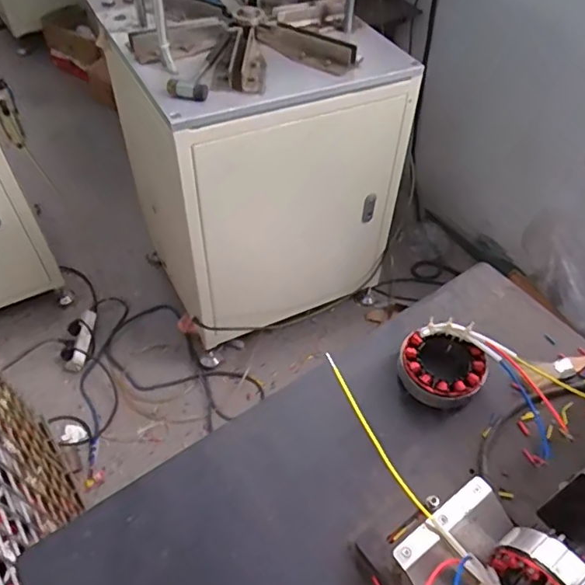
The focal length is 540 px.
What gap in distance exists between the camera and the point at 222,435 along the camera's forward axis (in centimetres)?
52.3

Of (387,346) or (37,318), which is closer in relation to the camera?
(387,346)

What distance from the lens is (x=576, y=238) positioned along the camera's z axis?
1.25 meters

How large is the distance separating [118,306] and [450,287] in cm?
116.9

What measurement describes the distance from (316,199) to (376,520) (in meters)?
0.88

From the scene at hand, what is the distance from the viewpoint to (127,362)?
1510 millimetres

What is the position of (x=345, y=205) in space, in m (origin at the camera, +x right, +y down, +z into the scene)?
(0.125, -0.206, 1.291)

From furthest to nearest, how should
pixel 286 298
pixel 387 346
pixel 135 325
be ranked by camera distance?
pixel 135 325 → pixel 286 298 → pixel 387 346

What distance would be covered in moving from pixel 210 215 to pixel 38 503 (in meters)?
0.61

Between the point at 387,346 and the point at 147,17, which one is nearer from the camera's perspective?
the point at 387,346

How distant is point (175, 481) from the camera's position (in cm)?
49.4

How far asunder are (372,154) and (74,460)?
3.271 ft

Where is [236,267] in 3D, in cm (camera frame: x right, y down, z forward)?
(-12.9, -5.7, 126.8)

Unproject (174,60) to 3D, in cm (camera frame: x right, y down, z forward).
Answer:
(-22.5, -44.1, 105.6)

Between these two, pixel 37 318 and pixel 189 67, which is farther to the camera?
pixel 37 318

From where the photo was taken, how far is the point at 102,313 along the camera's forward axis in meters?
1.57

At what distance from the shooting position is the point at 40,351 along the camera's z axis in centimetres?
149.6

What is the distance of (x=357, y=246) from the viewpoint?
1.40 meters

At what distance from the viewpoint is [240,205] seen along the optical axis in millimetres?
1157

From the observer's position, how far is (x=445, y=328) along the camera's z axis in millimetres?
561

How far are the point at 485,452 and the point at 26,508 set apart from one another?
0.67 meters

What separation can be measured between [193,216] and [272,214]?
0.608 ft

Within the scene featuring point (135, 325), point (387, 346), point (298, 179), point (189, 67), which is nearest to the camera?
point (387, 346)
